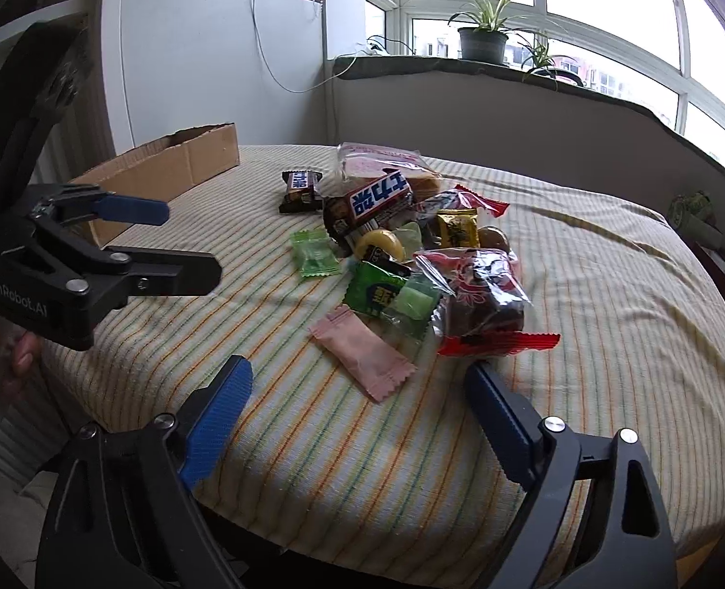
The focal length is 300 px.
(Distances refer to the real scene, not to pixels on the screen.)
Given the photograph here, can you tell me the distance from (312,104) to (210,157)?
0.55 meters

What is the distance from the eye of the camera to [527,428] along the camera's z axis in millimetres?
69

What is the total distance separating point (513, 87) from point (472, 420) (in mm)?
772

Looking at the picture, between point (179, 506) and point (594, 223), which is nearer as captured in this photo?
point (179, 506)

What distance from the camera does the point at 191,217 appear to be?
9.42 inches

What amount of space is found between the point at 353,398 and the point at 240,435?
4.6 cm

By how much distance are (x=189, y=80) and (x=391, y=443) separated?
604mm

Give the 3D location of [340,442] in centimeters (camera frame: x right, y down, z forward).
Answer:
(-0.8, 5.3, 9.7)

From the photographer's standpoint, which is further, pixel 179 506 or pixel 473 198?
pixel 473 198

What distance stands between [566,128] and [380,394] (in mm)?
791

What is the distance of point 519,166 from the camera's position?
0.65m

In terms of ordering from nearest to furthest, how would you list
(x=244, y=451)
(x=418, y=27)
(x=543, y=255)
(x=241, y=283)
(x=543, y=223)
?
(x=244, y=451) → (x=241, y=283) → (x=543, y=255) → (x=543, y=223) → (x=418, y=27)

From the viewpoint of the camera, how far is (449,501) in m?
0.08

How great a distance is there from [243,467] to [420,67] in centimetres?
84.6

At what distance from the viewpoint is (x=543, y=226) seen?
0.752 ft

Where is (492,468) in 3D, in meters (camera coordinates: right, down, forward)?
(0.046, 0.062, 0.085)

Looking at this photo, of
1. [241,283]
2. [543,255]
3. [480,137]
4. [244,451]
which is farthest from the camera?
[480,137]

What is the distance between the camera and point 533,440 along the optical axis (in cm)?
6.4

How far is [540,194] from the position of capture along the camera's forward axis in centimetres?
28.8

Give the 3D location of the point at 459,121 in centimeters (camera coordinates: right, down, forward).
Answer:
(25.3, -44.1, 65.0)

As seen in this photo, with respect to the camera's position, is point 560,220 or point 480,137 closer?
point 560,220

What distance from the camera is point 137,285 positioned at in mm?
80

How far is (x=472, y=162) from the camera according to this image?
0.70 metres
